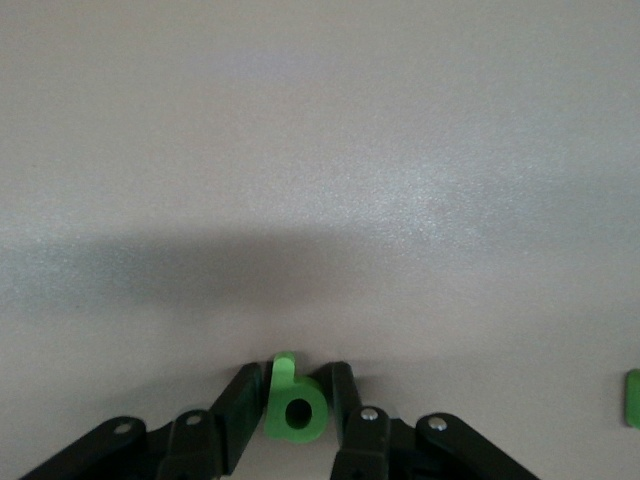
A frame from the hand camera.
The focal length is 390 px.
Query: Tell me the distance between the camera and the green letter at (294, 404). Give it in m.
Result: 0.154
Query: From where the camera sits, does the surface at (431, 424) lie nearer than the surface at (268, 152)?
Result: yes
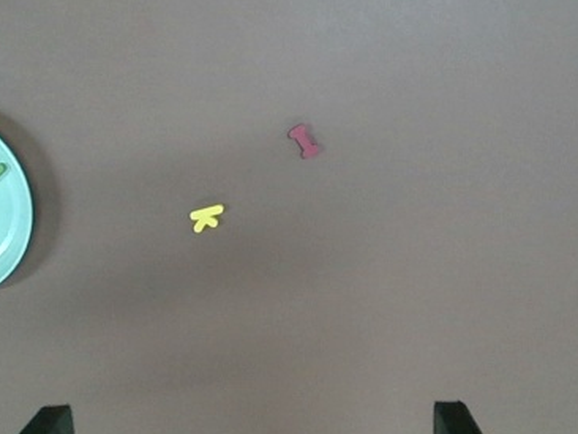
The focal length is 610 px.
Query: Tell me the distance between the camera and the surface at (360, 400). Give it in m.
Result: 0.666
